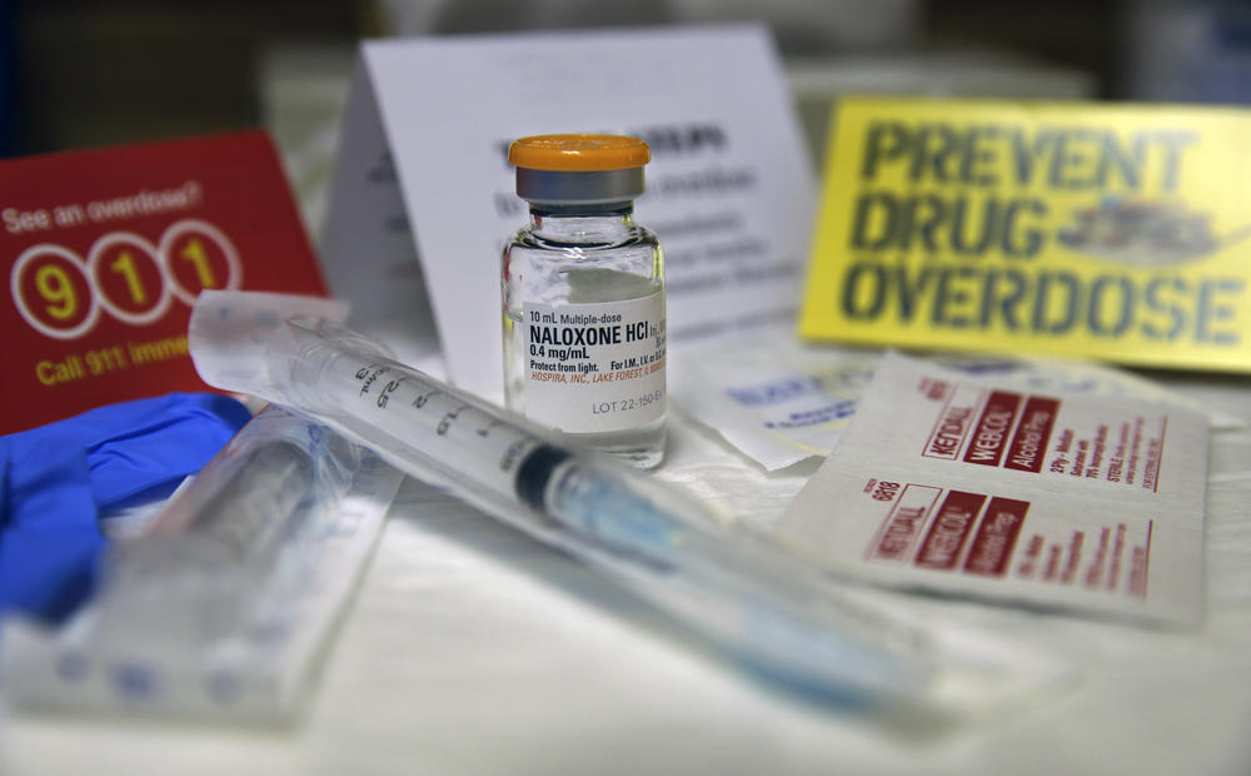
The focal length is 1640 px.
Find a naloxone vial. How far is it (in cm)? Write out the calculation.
Location: (586, 296)
Opposite edges: (568, 135), (601, 448)
Span in the image = sqrt((601 - 568)^2 + (448 - 135)^2) = 315 px
Actual span ≈ 4.8 cm
Depth = focal length * actual span / span in the image = 1640 * 4.8 / 315 = 25.0 cm
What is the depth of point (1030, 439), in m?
0.271
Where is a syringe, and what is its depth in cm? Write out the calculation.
Location: (566, 497)
Opposite edges: (195, 307), (926, 687)
Span in the image = sqrt((926 - 195)^2 + (687 - 307)^2) = 824 px
Actual span ≈ 11.4 cm
Depth = focal length * actual span / span in the image = 1640 * 11.4 / 824 = 22.7 cm
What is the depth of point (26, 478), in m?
0.238
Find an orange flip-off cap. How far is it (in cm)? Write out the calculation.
Location: (578, 153)
Opposite edges: (508, 153), (651, 153)
Span in the image = 651 - 508 = 143 px
Actual span ≈ 2.1 cm
Depth = focal length * actual span / span in the image = 1640 * 2.1 / 143 = 24.1 cm
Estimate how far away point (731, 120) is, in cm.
35.8
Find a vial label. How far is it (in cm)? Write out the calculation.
Location: (594, 364)
Opposite edges: (526, 378), (663, 349)
Span in the image = sqrt((663 - 526)^2 + (378 - 349)^2) = 140 px
Actual span ≈ 2.2 cm
Depth = focal length * actual span / span in the image = 1640 * 2.2 / 140 = 25.8 cm
